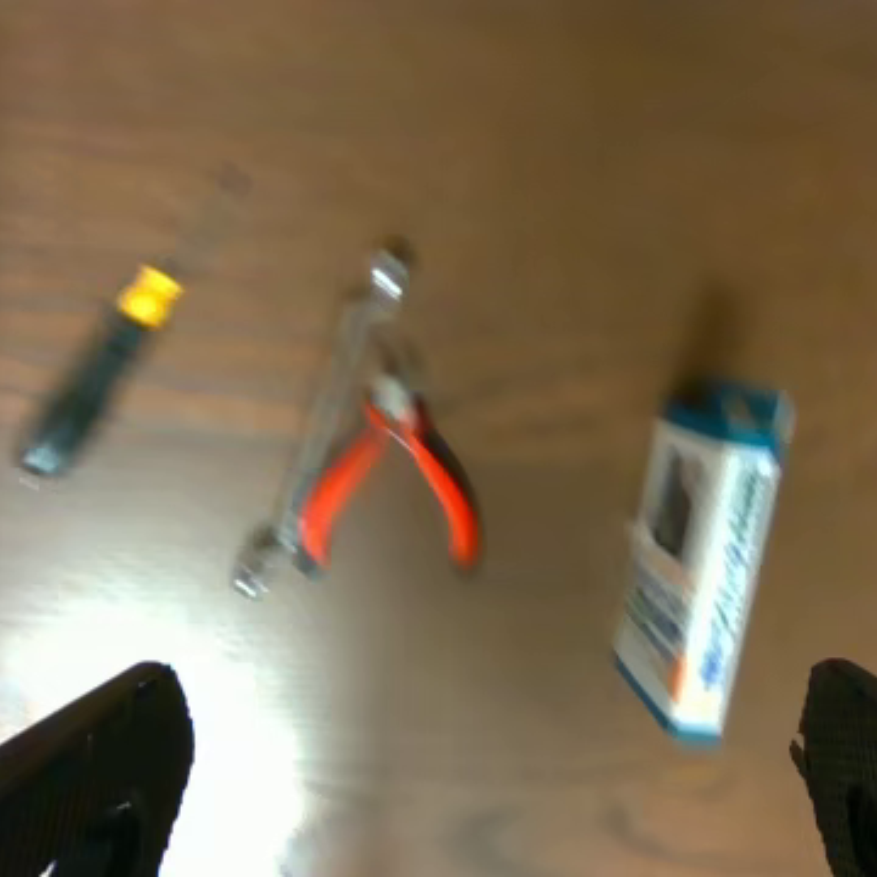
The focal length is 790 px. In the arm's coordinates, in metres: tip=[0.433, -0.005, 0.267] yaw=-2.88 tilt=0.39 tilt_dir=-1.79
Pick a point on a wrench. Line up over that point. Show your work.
Wrench: at (269, 549)
Spot straight below the gripper: (373, 461)
Error right in the image ≈ -0.048 m
Error up in the image ≈ -0.040 m
Image right, in the arm's axes = (cos(yaw), sin(yaw)) = (cos(-2.88), sin(-2.88)) = (-0.966, -0.259)
Image up, in the arm's axes = (-sin(yaw), cos(yaw)) = (0.259, -0.966)
Move = error right × image right + error up × image up = -0.048 × (-0.966, -0.259) + (-0.040) × (0.259, -0.966) = (0.036, 0.051) m
Goal = tip + move = (0.433, -0.005) + (0.036, 0.051) = (0.469, 0.046) m
Length of the move = √(0.036² + 0.051²) = 0.062 m
Lined up before moving (within 0.02 m)? 0.062 ≥ 0.02, so no
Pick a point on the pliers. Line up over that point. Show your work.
Pliers: at (398, 417)
Spot straight below the gripper: (373, 461)
Error right in the image ≈ 0.011 m
Error up in the image ≈ 0.021 m
Image right, in the arm's axes = (cos(yaw), sin(yaw)) = (cos(-2.88), sin(-2.88)) = (-0.966, -0.259)
Image up, in the arm's axes = (-sin(yaw), cos(yaw)) = (0.259, -0.966)
Move = error right × image right + error up × image up = 0.011 × (-0.966, -0.259) + 0.021 × (0.259, -0.966) = (-0.005, -0.023) m
Goal = tip + move = (0.433, -0.005) + (-0.005, -0.023) = (0.428, -0.028) m
Length of the move = √((-0.005)² + (-0.023)²) = 0.024 m
Lined up before moving (within 0.02 m)? 0.024 ≥ 0.02, so no
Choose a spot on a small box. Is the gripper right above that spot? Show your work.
Small box: at (722, 427)
Spot straight below the gripper: (373, 461)
Error right in the image ≈ 0.139 m
Error up in the image ≈ 0.019 m
Image right, in the arm's axes = (cos(yaw), sin(yaw)) = (cos(-2.88), sin(-2.88)) = (-0.966, -0.259)
Image up, in the arm's axes = (-sin(yaw), cos(yaw)) = (0.259, -0.966)
Move = error right × image right + error up × image up = 0.139 × (-0.966, -0.259) + 0.019 × (0.259, -0.966) = (-0.129, -0.054) m
Goal = tip + move = (0.433, -0.005) + (-0.129, -0.054) = (0.304, -0.059) m
Length of the move = √((-0.129)² + (-0.054)²) = 0.140 m
Lined up (within 0.02 m)? 0.140 ≥ 0.02, so no
